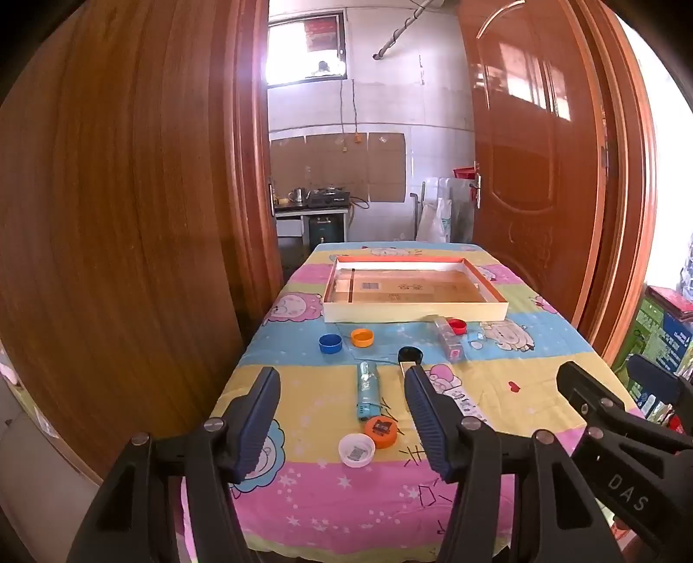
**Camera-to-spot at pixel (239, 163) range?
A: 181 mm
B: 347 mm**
B: 347 mm

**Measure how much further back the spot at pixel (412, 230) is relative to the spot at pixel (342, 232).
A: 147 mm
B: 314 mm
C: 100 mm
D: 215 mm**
B: 314 mm

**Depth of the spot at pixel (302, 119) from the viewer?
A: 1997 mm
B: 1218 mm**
A: 1997 mm

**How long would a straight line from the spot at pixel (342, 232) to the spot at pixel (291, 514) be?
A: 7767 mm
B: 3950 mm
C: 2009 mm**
C: 2009 mm

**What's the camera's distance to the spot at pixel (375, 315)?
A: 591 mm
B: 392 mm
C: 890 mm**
B: 392 mm

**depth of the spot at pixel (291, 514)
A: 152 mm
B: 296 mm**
A: 152 mm

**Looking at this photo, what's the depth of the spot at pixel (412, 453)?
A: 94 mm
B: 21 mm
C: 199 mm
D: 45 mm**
C: 199 mm

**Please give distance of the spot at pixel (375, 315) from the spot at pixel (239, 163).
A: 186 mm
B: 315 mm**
B: 315 mm

